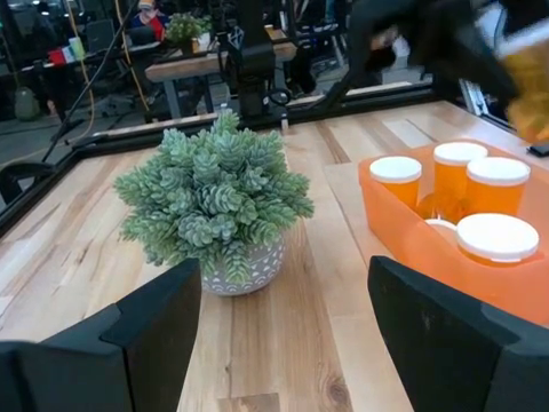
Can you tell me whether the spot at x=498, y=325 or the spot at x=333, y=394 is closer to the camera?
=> spot at x=498, y=325
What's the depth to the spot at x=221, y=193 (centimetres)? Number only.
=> 25.3
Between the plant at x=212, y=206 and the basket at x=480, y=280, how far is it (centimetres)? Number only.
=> 17.9
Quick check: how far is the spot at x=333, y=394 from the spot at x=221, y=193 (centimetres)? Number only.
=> 15.0
